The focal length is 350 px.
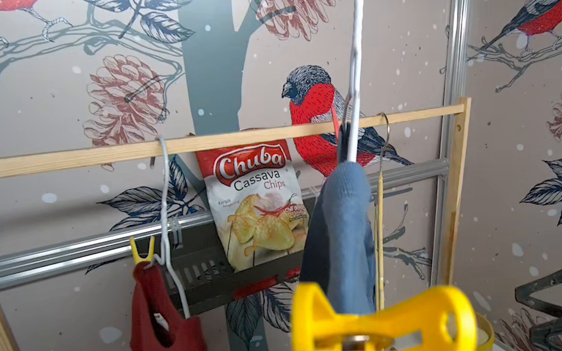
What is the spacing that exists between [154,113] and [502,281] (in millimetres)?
909

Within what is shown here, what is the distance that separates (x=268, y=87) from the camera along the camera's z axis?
2.317 ft

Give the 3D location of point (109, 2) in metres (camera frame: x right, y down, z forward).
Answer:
(-0.239, -0.231, 0.574)

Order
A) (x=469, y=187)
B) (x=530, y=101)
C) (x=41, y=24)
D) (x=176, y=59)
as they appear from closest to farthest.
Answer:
(x=41, y=24)
(x=176, y=59)
(x=530, y=101)
(x=469, y=187)

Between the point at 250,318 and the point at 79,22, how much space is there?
59.1 cm

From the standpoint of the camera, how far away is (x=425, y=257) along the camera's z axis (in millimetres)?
1041

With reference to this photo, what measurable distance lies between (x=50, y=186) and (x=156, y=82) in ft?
0.693

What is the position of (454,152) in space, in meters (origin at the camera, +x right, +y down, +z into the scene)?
(0.299, -0.037, 0.560)

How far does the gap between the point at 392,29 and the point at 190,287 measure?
66.7cm

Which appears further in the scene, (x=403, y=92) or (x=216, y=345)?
(x=403, y=92)

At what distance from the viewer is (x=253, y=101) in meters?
0.700

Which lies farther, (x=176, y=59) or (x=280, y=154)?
(x=280, y=154)

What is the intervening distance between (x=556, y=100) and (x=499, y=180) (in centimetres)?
22.0

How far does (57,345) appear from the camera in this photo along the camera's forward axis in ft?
2.067

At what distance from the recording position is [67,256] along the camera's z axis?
569 millimetres

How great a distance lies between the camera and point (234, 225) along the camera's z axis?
1.957 ft

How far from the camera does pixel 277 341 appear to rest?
0.832m

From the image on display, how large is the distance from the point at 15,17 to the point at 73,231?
28.2 cm

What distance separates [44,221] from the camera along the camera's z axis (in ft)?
1.928

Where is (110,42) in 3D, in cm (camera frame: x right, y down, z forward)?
(-24.4, -18.1, 58.4)

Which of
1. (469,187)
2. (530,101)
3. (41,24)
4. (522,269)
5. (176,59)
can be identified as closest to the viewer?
(41,24)

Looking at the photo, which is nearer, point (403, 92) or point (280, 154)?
point (280, 154)

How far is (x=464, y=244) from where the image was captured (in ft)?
3.083
